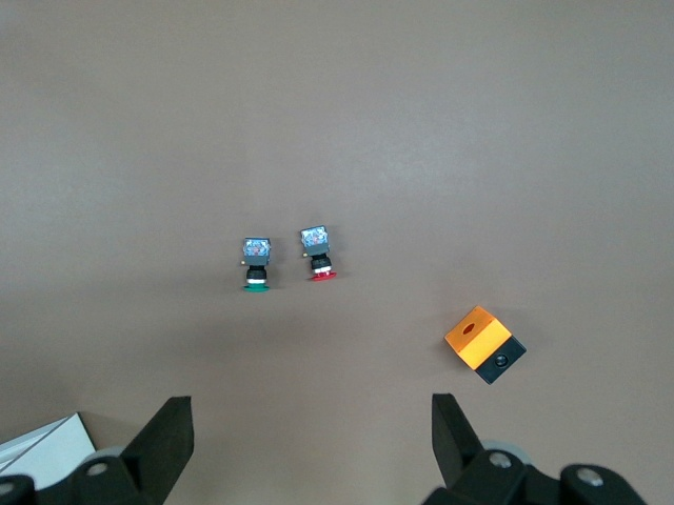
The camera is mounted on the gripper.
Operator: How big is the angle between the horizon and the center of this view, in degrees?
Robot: 83
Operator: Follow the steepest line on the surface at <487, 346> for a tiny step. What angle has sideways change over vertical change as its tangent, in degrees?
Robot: 88
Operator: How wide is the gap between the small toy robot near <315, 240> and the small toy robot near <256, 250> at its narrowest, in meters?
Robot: 0.046
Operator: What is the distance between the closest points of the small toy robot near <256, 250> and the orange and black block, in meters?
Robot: 0.272
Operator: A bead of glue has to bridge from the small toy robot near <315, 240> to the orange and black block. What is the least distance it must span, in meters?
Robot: 0.189
